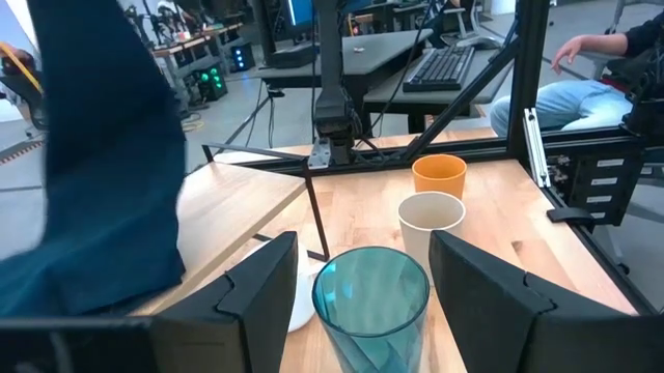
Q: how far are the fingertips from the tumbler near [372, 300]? 21.3 cm
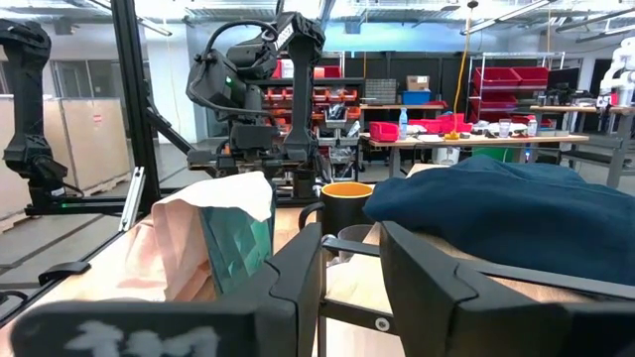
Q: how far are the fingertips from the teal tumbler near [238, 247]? 25.7 cm
